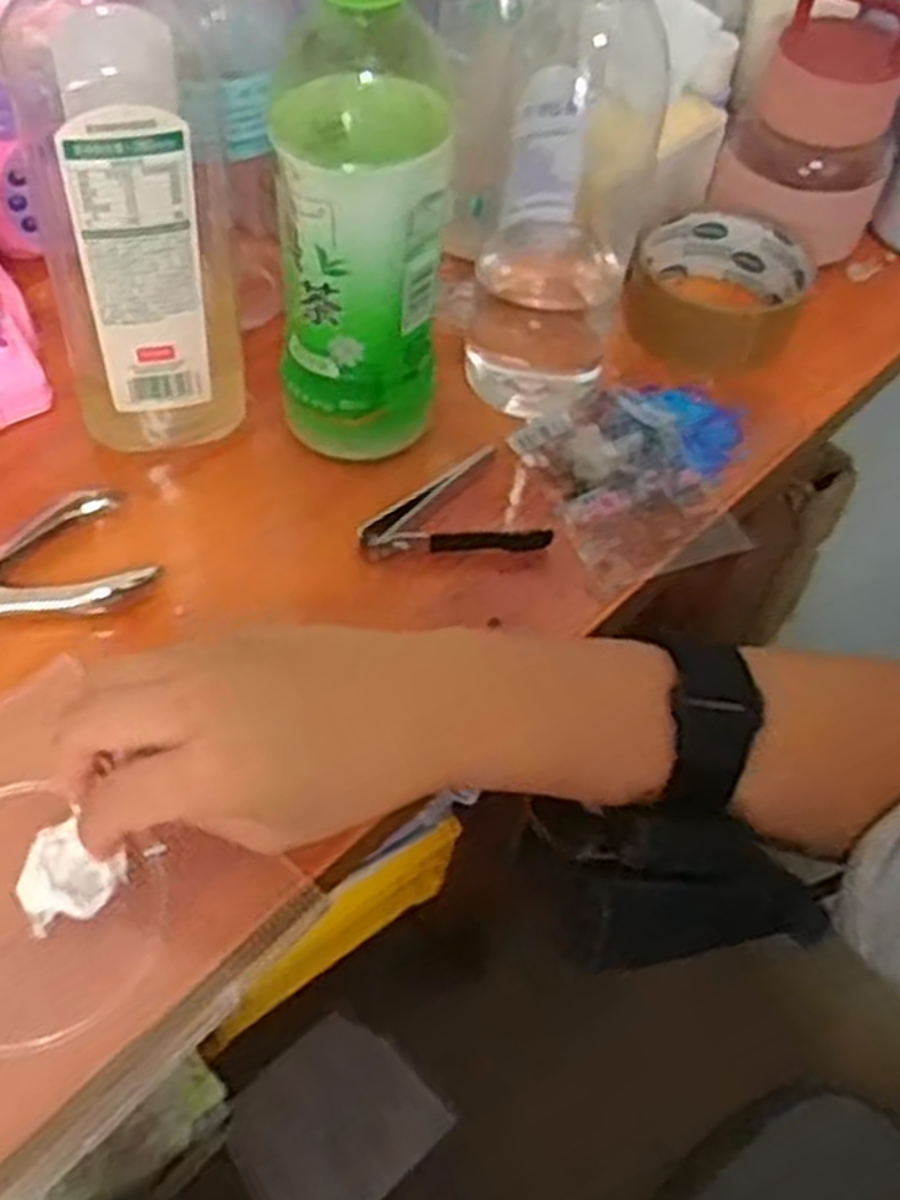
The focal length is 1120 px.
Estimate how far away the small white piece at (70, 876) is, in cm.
36.0
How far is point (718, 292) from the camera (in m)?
0.521
